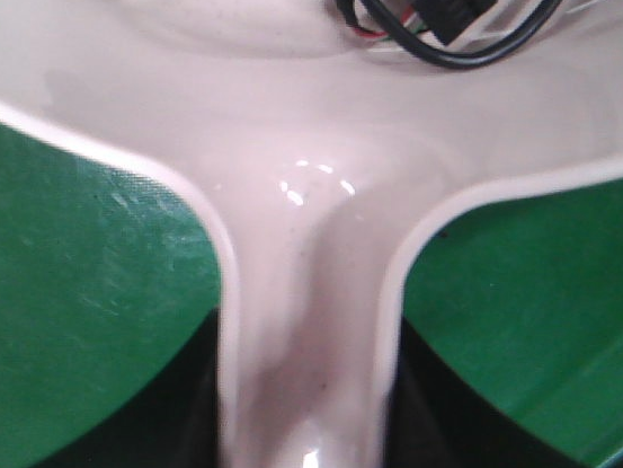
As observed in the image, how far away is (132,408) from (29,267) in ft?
0.439

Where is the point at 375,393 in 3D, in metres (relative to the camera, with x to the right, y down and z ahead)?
(0.010, 0.024, 0.087)

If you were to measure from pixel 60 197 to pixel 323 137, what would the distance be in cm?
9.1

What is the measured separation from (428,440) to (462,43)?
10.4 centimetres

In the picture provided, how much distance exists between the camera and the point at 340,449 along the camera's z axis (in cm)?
7.3

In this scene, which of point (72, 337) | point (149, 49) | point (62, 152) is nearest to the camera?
point (149, 49)

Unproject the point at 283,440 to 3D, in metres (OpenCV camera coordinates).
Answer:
(-0.004, 0.026, 0.073)

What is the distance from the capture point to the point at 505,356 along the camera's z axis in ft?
0.628

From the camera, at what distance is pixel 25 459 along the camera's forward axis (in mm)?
242

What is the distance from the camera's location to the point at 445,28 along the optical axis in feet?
0.429

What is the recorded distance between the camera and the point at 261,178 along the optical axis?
12.6cm

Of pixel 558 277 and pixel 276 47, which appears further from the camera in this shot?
pixel 558 277

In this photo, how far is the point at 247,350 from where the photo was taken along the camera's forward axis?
0.110 metres

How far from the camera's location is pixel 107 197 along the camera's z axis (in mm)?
175

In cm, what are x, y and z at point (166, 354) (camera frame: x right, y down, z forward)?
(-5.3, 4.3, 20.4)

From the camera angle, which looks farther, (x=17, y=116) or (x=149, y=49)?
(x=149, y=49)

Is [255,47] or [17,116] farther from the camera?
[255,47]

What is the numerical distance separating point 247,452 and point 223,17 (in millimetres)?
110

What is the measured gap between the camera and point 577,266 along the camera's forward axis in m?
0.172

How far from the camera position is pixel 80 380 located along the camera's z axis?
0.215m

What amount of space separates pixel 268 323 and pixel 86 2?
88 mm

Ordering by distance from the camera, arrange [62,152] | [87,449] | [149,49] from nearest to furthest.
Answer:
1. [87,449]
2. [149,49]
3. [62,152]

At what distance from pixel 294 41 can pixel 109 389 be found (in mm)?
150
